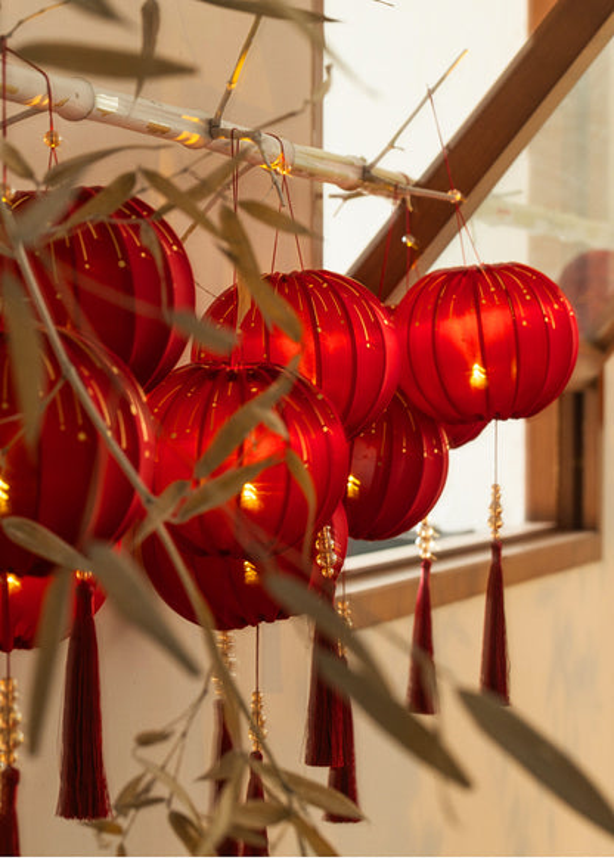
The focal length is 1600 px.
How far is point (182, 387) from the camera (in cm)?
121.0
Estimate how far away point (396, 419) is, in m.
1.55
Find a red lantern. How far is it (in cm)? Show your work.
Pixel: (235, 578)
Opposite edges: (155, 587), (340, 567)
Apparent size = √((340 - 155)² + (587 - 567)²) = 186 px
Physical size ≈ 14.3 cm
Distance = focal length · physical size / apparent size = 1600 · 14.3 / 186 = 123.0 cm
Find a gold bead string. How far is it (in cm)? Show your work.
Pixel: (225, 657)
Opposite edges: (220, 696), (228, 630)
Apparent size = √((228 - 220)² + (696 - 630)²) = 66 px
Physical size ≈ 5.7 cm
Distance = focal length · physical size / apparent size = 1600 · 5.7 / 66 = 138.2 cm
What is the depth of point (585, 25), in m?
1.93
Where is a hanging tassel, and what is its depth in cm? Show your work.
Pixel: (83, 719)
Opposite edges: (80, 571), (83, 819)
Apparent size = √((83 - 80)² + (819 - 571)²) = 248 px
Physical size ≈ 19.0 cm
Distance = focal length · physical size / apparent size = 1600 · 19.0 / 248 = 122.6 cm
